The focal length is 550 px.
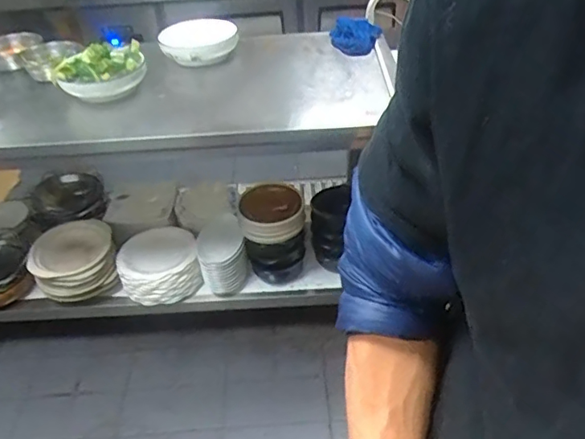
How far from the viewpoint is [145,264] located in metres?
1.70

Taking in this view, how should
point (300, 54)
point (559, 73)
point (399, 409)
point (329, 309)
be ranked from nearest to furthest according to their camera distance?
point (559, 73) → point (399, 409) → point (300, 54) → point (329, 309)

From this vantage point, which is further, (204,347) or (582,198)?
(204,347)

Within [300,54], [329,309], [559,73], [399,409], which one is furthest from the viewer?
[329,309]

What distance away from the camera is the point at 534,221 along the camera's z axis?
247 millimetres

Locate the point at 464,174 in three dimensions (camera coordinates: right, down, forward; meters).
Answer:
(0.084, -0.022, 0.267)

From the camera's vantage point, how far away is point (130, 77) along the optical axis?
1375mm

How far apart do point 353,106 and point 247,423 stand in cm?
92.6

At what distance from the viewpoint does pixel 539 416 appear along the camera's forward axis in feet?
0.96

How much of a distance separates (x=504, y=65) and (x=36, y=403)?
1.78 m

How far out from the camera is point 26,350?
176.1 cm

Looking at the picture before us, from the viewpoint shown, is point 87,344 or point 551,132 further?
point 87,344

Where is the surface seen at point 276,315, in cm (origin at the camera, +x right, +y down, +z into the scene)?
(-4.9, 30.3, 173.8)

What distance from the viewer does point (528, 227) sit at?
9.89 inches

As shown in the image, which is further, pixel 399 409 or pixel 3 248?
pixel 3 248

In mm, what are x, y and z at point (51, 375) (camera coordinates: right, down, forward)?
(-749, 485, 1708)

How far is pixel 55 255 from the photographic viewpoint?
1.69 meters

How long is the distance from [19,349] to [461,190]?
183.6 centimetres

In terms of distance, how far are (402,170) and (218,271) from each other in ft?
4.39

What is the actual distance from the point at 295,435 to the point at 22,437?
781mm

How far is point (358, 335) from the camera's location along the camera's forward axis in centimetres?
41.9

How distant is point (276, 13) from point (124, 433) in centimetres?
172.5

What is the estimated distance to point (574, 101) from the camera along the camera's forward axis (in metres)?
0.22
